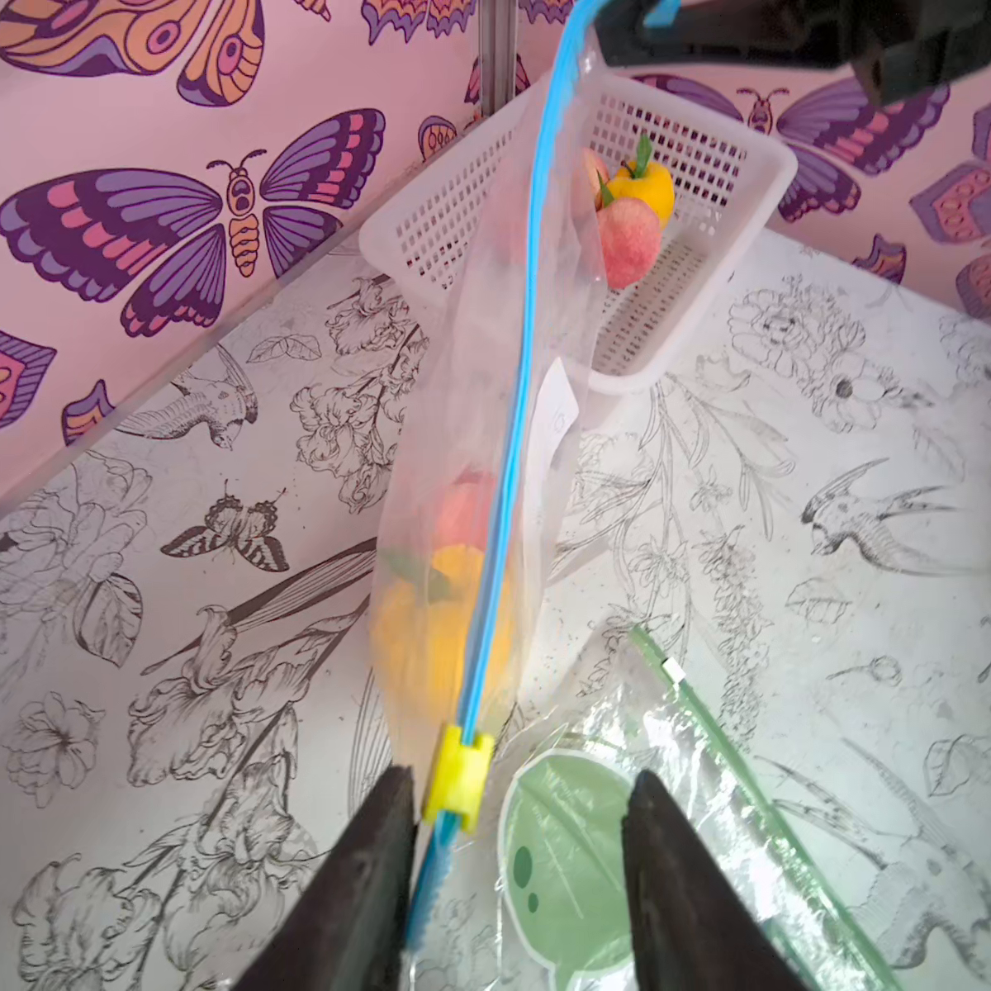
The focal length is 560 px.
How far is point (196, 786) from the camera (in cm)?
34.3
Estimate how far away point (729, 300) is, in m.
0.575
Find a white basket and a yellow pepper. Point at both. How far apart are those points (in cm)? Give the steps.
White basket: at (727, 163), depth ≈ 55.4 cm
Yellow pepper: at (645, 180), depth ≈ 54.3 cm
Difference in the image plane ≈ 8.8 cm
Depth difference = 55.4 - 54.3 = 1.1 cm
Distance = sqrt(difference in the image plane^2 + depth difference^2) = sqrt(8.8^2 + 1.1^2) = 8.9 cm
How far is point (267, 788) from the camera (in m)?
0.345
